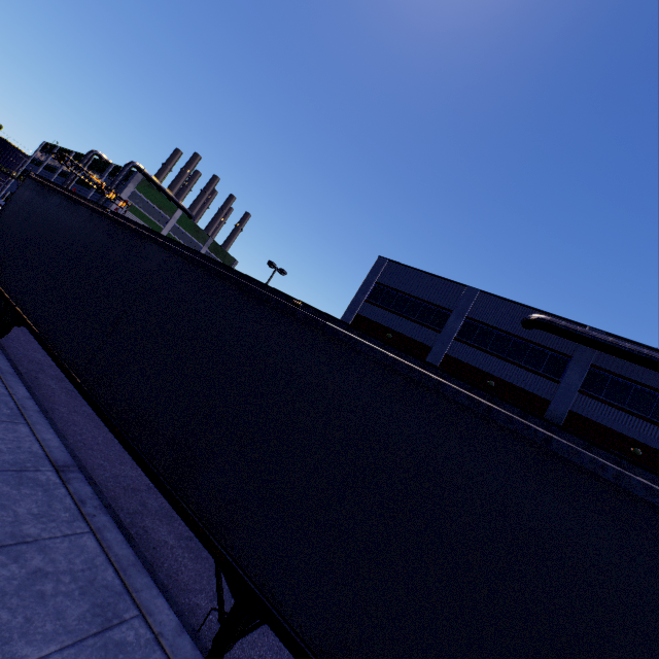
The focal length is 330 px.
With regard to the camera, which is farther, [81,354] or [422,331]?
[422,331]

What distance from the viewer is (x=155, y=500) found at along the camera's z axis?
5855 millimetres

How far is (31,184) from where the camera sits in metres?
9.11

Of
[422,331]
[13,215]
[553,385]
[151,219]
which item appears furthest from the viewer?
[151,219]

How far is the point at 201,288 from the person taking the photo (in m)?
5.02

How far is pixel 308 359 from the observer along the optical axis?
3.89m

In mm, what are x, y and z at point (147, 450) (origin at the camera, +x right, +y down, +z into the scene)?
(-2353, 1566, 4266)

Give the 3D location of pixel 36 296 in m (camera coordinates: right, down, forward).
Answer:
(-6.02, -0.69, 6.77)

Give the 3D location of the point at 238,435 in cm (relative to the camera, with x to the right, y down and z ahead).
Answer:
(-107, 124, 386)

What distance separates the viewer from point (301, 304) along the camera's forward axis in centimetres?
425

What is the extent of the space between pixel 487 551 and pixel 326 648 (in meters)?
1.59

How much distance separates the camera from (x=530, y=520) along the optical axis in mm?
2615

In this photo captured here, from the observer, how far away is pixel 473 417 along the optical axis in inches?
119

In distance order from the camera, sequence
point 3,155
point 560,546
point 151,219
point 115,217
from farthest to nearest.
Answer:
1. point 3,155
2. point 151,219
3. point 115,217
4. point 560,546

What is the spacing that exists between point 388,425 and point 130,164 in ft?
197

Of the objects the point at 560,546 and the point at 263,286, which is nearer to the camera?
the point at 560,546

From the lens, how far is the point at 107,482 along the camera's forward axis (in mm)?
5574

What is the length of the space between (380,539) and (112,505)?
4.51 metres

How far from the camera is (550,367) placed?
70.8 ft

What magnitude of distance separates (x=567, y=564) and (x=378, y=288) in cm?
2665

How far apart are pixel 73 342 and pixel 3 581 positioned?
369 cm

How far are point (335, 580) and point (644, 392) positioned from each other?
81.1 feet

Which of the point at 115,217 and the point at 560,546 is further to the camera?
the point at 115,217
